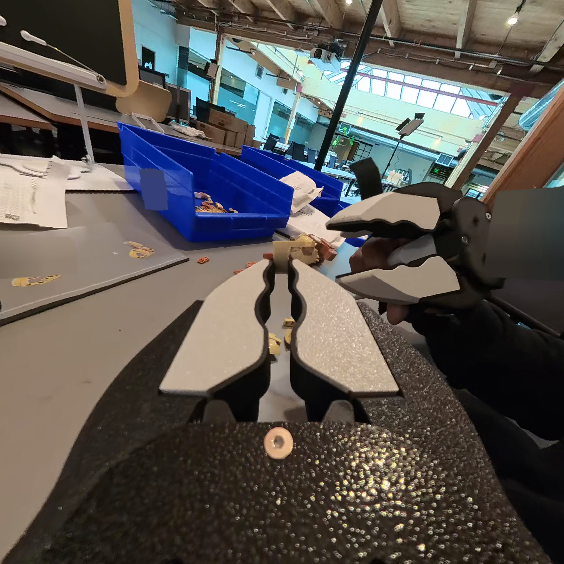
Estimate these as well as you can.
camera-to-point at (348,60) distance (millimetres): 4977
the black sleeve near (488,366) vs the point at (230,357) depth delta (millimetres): 198
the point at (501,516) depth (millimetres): 43
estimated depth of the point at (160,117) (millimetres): 1775
